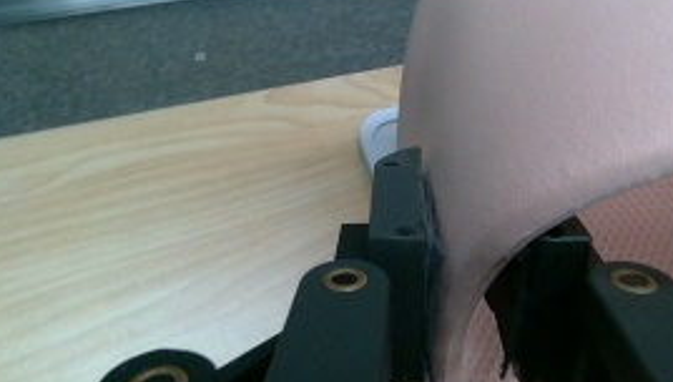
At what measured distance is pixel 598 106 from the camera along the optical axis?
0.07 metres

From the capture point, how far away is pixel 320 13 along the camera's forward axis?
1.20 metres

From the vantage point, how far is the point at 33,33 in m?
1.13

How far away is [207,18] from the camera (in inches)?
46.23

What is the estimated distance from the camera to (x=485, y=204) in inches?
3.13

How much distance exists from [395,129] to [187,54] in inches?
34.80

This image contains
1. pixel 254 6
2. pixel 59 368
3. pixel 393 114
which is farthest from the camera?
pixel 254 6

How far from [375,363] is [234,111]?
319mm

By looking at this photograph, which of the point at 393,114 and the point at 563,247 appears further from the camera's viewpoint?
the point at 393,114

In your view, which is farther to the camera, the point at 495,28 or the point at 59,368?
the point at 59,368

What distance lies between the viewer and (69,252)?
1.059ft

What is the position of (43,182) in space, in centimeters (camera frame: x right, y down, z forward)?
(-16.8, -0.5, 33.7)

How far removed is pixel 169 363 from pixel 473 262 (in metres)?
0.04

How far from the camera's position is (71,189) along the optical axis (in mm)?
336

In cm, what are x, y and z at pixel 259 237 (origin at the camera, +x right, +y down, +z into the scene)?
(-4.5, 2.8, 33.4)

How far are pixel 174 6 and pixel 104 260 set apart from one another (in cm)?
97.7

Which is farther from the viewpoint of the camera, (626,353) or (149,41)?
(149,41)

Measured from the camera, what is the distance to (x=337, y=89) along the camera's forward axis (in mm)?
376

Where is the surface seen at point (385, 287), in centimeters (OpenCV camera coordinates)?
(0.7, 1.3, 7.3)

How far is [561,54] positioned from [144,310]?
0.29m

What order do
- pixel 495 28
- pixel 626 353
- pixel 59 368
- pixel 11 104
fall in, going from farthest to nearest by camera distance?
pixel 11 104 > pixel 59 368 > pixel 495 28 > pixel 626 353

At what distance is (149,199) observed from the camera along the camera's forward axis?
1.107 feet

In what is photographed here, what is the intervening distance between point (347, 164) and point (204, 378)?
0.30 metres
